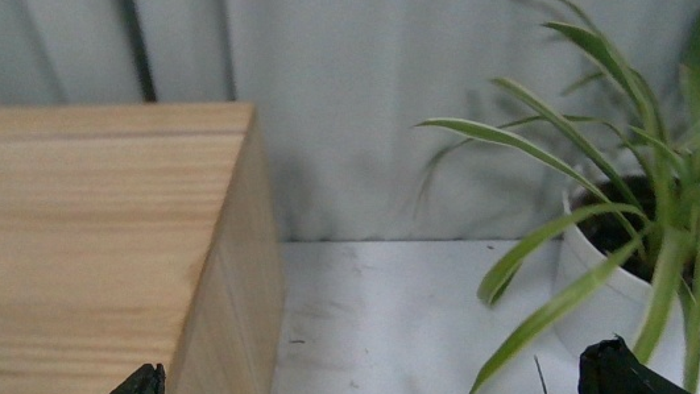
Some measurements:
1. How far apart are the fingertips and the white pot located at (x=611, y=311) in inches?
About 13.5 inches.
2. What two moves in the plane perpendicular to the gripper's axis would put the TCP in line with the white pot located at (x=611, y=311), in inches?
Right: 8.1 inches, then down: 6.2 inches.
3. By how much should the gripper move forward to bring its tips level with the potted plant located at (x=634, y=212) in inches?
About 9.9 inches.
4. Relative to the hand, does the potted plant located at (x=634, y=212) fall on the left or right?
Right.
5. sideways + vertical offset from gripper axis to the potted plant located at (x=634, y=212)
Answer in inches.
Right: 8.5 inches, then down: 3.6 inches.
